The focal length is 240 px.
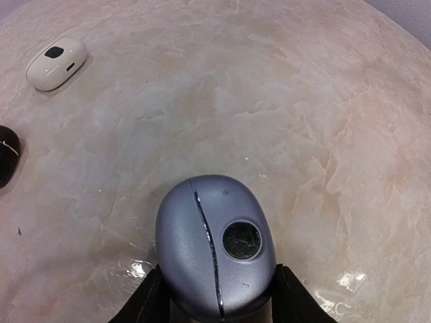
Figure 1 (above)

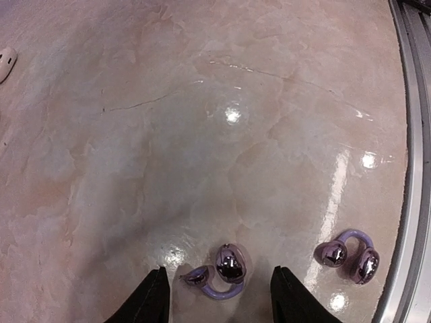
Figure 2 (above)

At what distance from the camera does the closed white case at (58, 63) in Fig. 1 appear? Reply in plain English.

Maybe 139 mm.

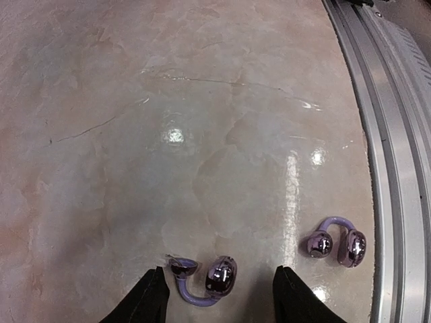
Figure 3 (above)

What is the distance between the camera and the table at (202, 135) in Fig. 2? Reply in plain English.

Approximately 135 mm.

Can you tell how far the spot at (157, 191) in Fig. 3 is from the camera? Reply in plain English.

Approximately 116 mm.

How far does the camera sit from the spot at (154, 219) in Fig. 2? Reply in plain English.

It's roughly 120 mm from the lens.

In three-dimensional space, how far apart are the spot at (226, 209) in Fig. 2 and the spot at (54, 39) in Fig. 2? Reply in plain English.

265 mm

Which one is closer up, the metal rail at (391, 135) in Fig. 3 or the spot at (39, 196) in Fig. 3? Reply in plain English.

The spot at (39, 196) in Fig. 3, it seems.

